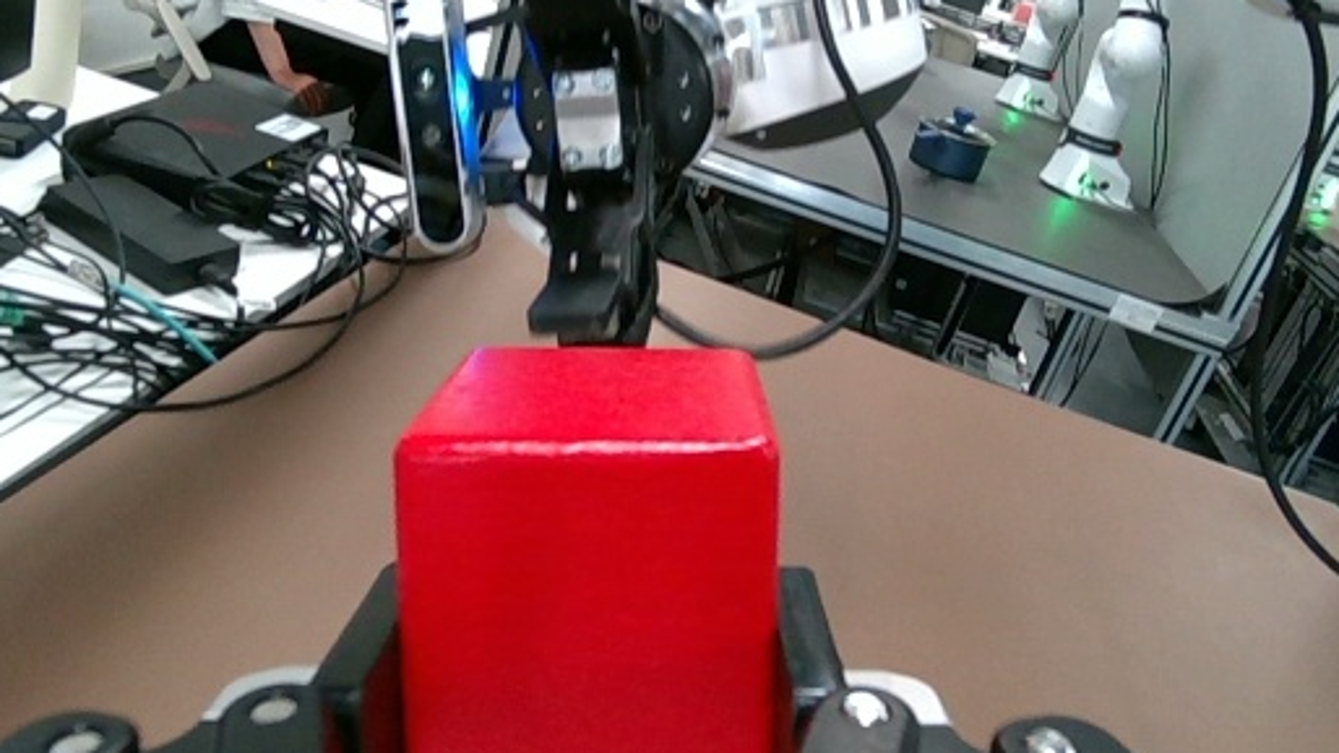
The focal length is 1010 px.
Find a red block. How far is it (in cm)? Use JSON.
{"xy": [584, 488], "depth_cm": 12.6}
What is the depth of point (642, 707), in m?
0.130
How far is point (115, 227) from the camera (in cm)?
95.2
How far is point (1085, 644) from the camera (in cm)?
82.7
